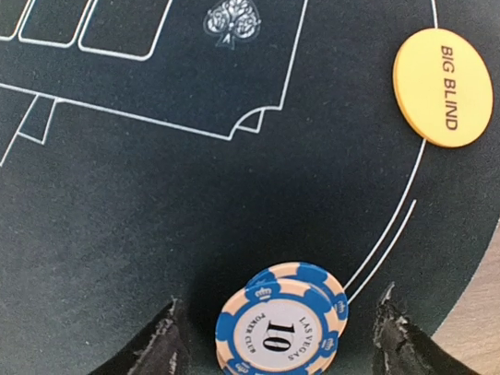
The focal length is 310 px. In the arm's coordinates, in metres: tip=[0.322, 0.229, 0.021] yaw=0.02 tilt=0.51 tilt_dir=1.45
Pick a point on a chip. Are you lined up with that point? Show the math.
Chip: at (277, 326)
Where the gripper would land: (279, 319)
Error right in the image ~ -0.001 m
Error up in the image ~ 0.001 m
Image right, in the arm's axes = (cos(yaw), sin(yaw)) = (cos(0.02), sin(0.02)) = (1.000, 0.020)
Image up, in the arm's axes = (-sin(yaw), cos(yaw)) = (-0.020, 1.000)
Move = error right * image right + error up * image up = -0.001 * (1.000, 0.020) + 0.001 * (-0.020, 1.000) = (-0.001, 0.001) m
Goal = tip + move = (0.322, 0.229) + (-0.001, 0.001) = (0.321, 0.230) m
Length of the move = sqrt((-0.001)**2 + 0.001**2) = 0.001 m
Lined up (within 0.02 m)? 0.001 < 0.02, so yes
